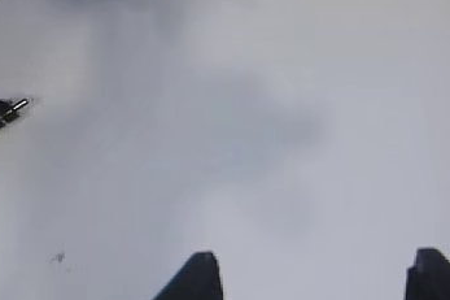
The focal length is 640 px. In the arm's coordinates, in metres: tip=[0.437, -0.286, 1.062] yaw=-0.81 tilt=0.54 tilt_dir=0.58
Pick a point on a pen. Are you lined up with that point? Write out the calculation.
Pen: at (1, 111)
Spot straight below the gripper: (256, 224)
Offset right in the image ≈ -0.152 m
Offset up in the image ≈ 0.070 m
Image right, in the arm's axes = (cos(yaw), sin(yaw)) = (cos(-0.81), sin(-0.81)) = (0.689, -0.724)
Image up, in the arm's axes = (-sin(yaw), cos(yaw)) = (0.724, 0.689)
Move = offset right × image right + offset up × image up = -0.152 × (0.689, -0.724) + 0.070 × (0.724, 0.689) = (-0.054, 0.158) m
Goal = tip + move = (0.437, -0.286) + (-0.054, 0.158) = (0.383, -0.128) m
Length of the move = √((-0.054)² + 0.158²) = 0.167 m
Lined up (within 0.02 m)? 0.167 ≥ 0.02, so no
